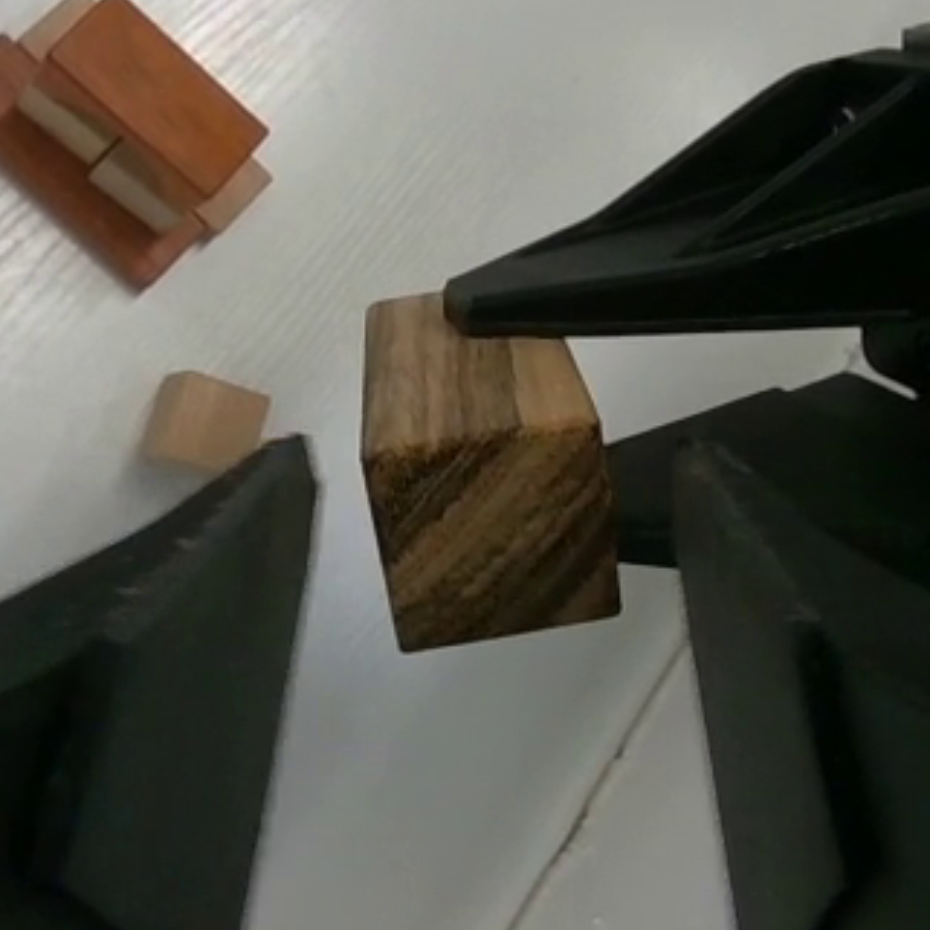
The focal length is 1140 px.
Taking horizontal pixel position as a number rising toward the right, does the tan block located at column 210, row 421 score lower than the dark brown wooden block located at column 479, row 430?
yes
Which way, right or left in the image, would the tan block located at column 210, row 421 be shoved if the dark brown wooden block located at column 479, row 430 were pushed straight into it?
left
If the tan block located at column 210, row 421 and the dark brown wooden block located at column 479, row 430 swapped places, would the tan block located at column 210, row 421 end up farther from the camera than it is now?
no
